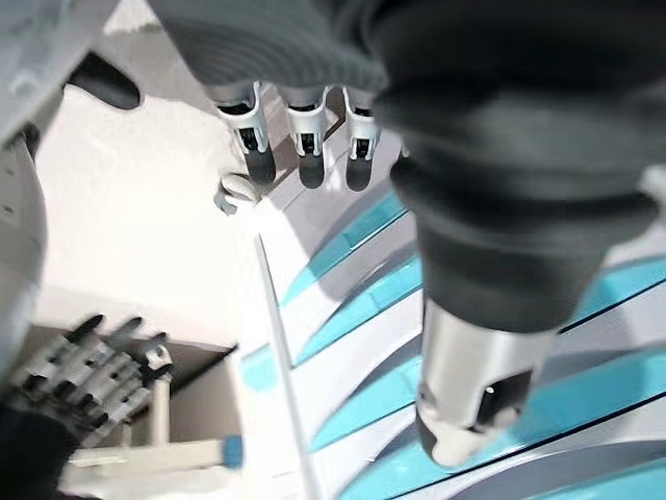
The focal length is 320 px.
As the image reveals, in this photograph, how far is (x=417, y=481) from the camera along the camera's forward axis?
33.1cm

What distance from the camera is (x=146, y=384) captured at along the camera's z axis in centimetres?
21.0

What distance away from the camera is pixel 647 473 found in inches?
9.35

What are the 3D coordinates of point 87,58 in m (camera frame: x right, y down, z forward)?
(-0.410, -0.372, 0.559)

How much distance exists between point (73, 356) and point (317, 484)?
332 mm

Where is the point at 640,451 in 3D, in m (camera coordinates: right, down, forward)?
(0.239, 0.134, 0.244)

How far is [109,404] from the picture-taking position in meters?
0.20

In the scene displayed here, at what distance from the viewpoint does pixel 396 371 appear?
15.14 inches

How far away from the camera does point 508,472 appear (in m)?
0.29

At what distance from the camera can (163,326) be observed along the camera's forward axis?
1.19 m

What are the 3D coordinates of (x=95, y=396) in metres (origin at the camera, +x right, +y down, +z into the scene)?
(-0.141, 0.074, 0.199)

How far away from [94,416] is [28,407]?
3.3 cm

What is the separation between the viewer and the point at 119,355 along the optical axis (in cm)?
21.6

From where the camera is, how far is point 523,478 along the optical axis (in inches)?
11.02

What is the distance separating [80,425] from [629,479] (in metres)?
0.38
